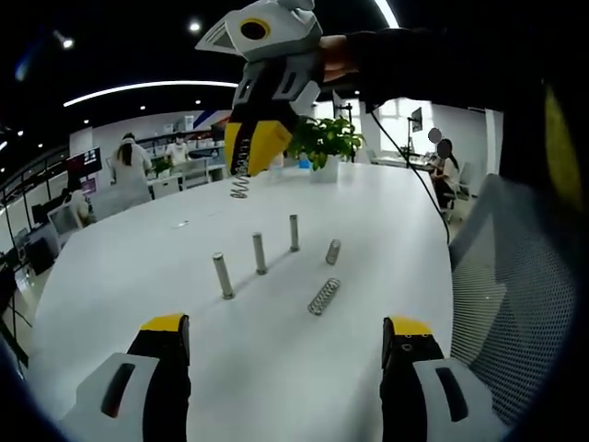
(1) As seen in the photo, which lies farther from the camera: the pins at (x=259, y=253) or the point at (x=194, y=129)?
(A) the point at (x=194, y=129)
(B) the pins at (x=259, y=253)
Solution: (A)
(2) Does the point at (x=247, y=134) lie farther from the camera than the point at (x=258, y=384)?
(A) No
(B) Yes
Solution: (B)
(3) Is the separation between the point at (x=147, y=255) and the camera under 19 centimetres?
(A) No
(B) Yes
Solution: (A)
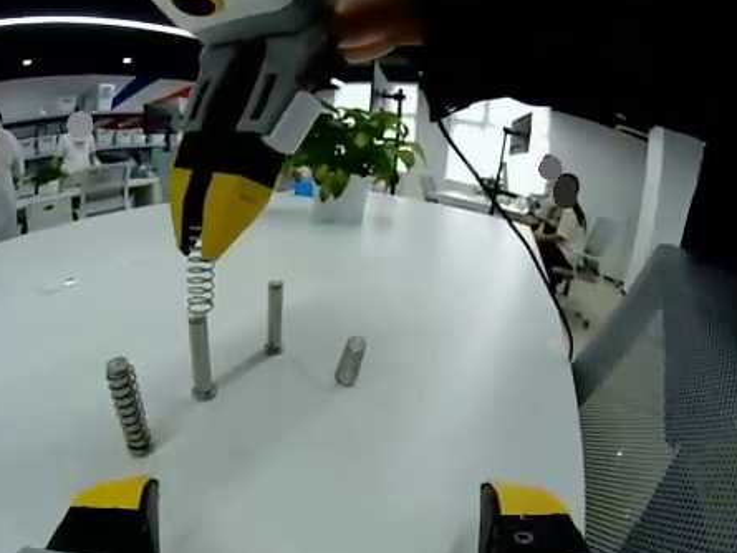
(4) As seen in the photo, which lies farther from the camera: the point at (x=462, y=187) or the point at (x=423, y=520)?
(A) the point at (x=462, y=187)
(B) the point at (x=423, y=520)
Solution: (A)
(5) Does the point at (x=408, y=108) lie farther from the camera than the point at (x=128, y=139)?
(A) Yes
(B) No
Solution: (A)
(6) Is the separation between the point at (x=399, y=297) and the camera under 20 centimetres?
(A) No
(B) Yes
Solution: (A)
